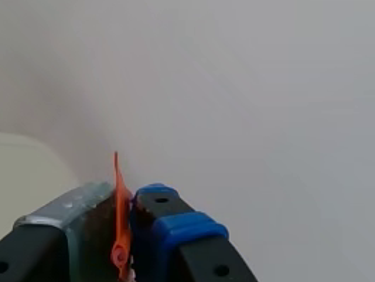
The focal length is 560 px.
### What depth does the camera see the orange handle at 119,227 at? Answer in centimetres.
Approximately 12.4 cm

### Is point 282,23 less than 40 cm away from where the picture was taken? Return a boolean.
False

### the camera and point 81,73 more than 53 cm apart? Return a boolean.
True

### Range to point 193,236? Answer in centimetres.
Approximately 10.1 cm

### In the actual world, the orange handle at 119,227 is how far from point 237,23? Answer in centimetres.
Approximately 62.9 cm

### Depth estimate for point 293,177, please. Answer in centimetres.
Approximately 67.0 cm

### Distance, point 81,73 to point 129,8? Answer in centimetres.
Approximately 12.7 cm

